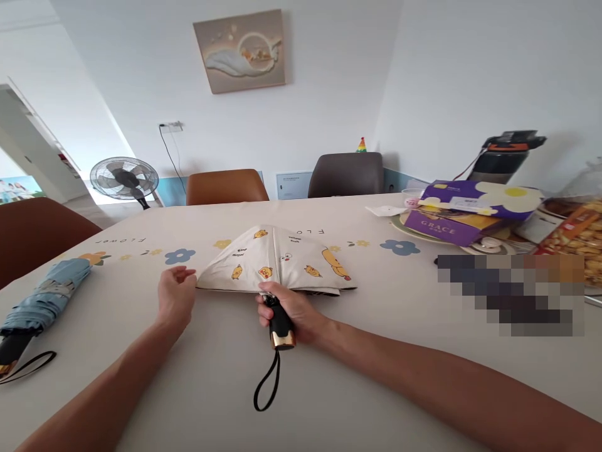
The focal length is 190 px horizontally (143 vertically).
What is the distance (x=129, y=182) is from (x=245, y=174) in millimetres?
1038

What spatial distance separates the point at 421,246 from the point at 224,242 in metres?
0.49

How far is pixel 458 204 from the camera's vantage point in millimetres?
493

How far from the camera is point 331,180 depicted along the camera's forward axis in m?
1.34

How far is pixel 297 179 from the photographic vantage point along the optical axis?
1.76 meters

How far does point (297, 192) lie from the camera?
1.89 meters

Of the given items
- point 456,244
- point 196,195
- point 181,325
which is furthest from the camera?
point 196,195

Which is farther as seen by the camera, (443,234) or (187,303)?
(443,234)

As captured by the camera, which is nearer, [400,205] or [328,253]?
[328,253]

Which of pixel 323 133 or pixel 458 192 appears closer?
pixel 458 192

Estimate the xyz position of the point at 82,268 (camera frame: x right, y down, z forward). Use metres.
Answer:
(-0.508, 0.131, 0.372)

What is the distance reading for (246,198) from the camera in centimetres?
102.4

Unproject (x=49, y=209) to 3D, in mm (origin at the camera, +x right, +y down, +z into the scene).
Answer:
(-991, -90, 603)

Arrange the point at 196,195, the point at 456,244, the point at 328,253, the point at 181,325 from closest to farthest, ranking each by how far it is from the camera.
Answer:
the point at 181,325
the point at 328,253
the point at 456,244
the point at 196,195

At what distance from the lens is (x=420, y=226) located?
526 millimetres

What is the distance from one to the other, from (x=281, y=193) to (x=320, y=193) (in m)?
0.61

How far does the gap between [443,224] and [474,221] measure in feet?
0.20

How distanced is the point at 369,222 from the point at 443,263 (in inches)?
9.32

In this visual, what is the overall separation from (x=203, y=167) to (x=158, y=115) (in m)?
0.54

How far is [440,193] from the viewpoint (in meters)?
0.50

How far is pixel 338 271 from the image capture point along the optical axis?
0.40m

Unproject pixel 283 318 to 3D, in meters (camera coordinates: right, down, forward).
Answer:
(-0.025, 0.167, 0.264)

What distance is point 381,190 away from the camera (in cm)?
136.3
